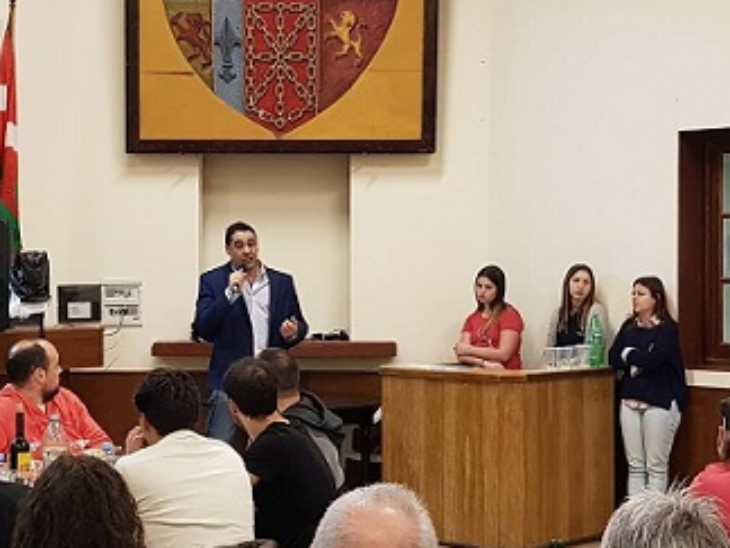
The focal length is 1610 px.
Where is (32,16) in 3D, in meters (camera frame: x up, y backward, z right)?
(1.55, -9.85, -2.01)

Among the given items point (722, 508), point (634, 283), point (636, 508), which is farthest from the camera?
point (634, 283)

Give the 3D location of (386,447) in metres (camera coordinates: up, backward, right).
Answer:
(-0.96, -8.87, 0.12)

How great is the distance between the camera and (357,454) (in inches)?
390

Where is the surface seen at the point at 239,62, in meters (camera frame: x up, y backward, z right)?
(1.26, -9.72, -0.75)

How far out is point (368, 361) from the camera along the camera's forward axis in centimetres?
981

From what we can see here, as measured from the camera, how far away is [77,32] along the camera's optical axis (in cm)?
995

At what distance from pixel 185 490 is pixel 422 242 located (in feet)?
19.0

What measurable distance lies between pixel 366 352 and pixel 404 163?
46.7 inches

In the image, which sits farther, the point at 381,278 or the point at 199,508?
the point at 381,278

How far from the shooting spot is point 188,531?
4139mm

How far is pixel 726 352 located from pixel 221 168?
3330 mm

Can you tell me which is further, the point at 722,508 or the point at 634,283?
the point at 634,283

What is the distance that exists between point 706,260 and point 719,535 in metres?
6.76

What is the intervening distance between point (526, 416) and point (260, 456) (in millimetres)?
3712

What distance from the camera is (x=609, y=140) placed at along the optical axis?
9.28 m

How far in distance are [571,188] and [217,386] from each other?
7.90 ft

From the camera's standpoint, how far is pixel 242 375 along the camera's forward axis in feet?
16.7

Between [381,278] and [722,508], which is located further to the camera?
[381,278]

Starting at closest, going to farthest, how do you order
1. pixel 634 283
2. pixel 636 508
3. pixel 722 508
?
pixel 636 508 < pixel 722 508 < pixel 634 283

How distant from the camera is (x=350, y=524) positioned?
8.36ft

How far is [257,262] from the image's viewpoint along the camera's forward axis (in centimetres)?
877

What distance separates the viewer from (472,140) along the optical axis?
388 inches
